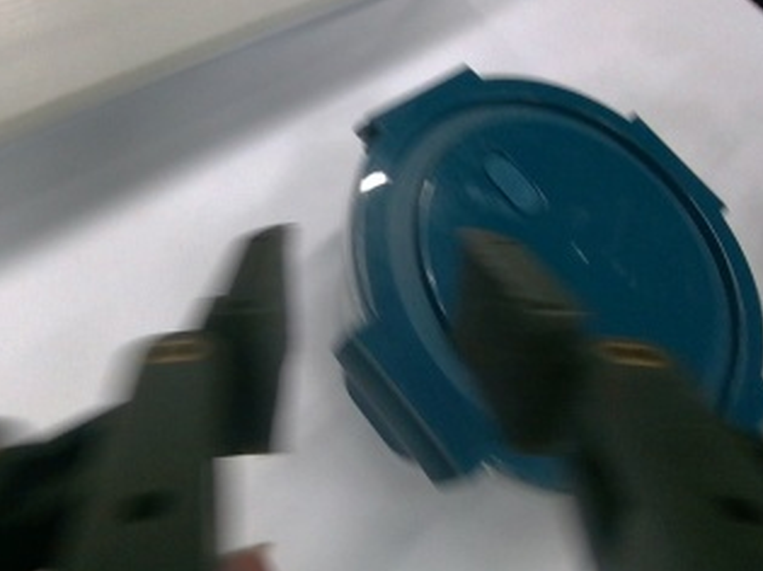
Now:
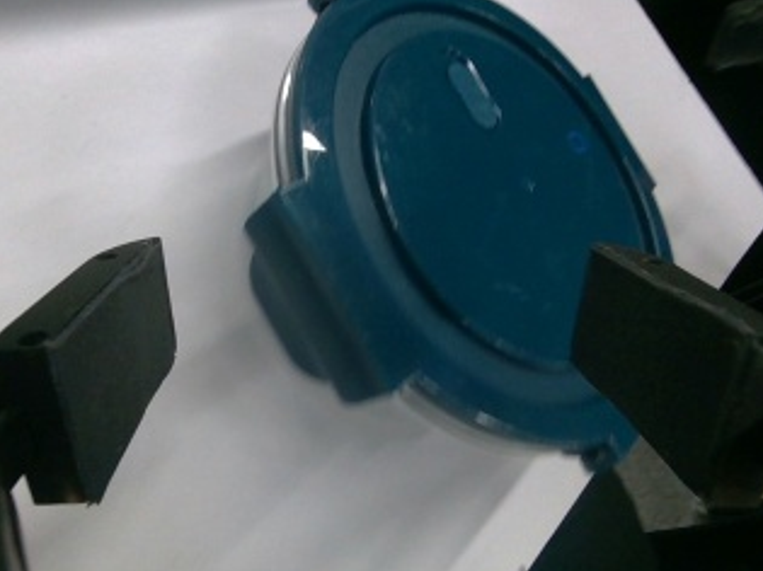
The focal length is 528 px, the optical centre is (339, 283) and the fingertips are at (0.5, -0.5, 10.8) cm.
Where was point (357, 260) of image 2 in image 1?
[427, 373]
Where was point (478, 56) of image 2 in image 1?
[514, 142]
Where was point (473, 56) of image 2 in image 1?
[508, 145]
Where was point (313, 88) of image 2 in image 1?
[369, 229]
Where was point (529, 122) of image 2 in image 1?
[573, 189]
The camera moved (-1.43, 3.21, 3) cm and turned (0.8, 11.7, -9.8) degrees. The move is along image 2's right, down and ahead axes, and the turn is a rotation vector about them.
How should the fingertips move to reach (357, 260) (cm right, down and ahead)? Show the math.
In image 1: (427, 373)
Lens distortion: small
With the camera's turn undone = (427, 373) rotated by (-0.8, -11.7, 9.8) degrees = (302, 384)
Shift in y = 384 − 260 = 124 px
Pixels from centre = 384 − 283 = 101 px
Depth = (focal length × move down − pixels from centre × move ahead) / shift = (528 × 3.21 − 101 × 3) / 124 = (1694.88 − 303) / 124 = 1391.88 / 124 = 11.2 cm
Right of the camera = (x − centre x) × depth / focal length = (357 − 339) × 11.2 / 528 = 0.4 cm
Down from the camera = (y − centre y) × depth / focal length = (260 − 283) × 11.2 / 528 = -0.5 cm
Offset = (right, down, depth) − fingertips = (0.4, -0.5, 11.2) − (0.5, -0.5, 10.8) = (-0.1, 0.0, 0.4) cm
Would closing now pinch that exact spot? yes
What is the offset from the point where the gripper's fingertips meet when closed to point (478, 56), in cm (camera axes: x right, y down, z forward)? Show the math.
In image 1: (514, 142)
Lens distortion: small
With the camera's turn undone = (514, 142) rotated by (-0.8, -11.7, 9.8) degrees = (420, 178)
Shift in y = 178 − 56 = 122 px
Pixels from centre = 178 − 283 = -105 px
Depth = (focal length × move down − pixels from centre × move ahead) / shift = (528 × 3.21 − (-105) × 3) / 122 = (1694.88 − (-315)) / 122 = 2009.88 / 122 = 16.5 cm
Right of the camera = (x − centre x) × depth / focal length = (478 − 339) × 16.5 / 528 = 4.3 cm
Down from the camera = (y − centre y) × depth / focal length = (56 − 283) × 16.5 / 528 = -7.1 cm
Offset = (right, down, depth) − fingertips = (4.3, -7.1, 16.5) − (0.5, -0.5, 10.8) = (3.8, -6.6, 5.7) cm
Would closing now pinch that exact spot? no
